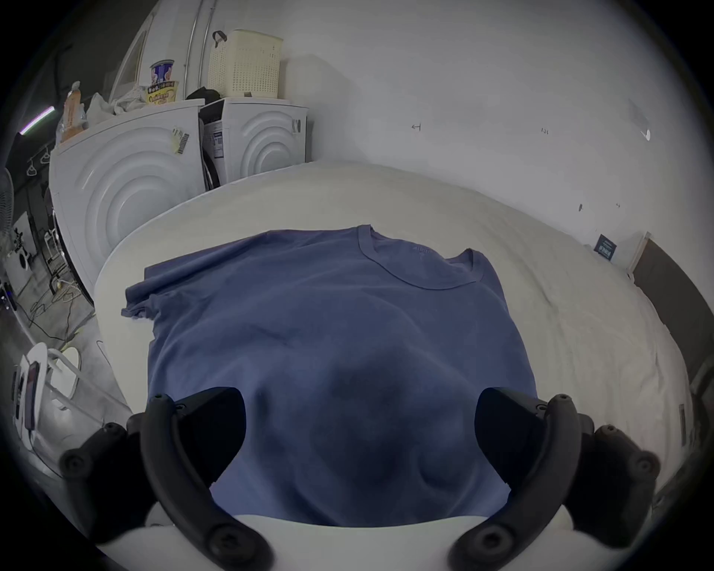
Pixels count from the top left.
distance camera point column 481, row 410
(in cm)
7.4

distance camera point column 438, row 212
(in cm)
44.8

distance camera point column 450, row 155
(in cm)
87.3

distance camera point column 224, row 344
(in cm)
15.9

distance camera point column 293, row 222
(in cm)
34.1

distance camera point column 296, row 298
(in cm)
20.8

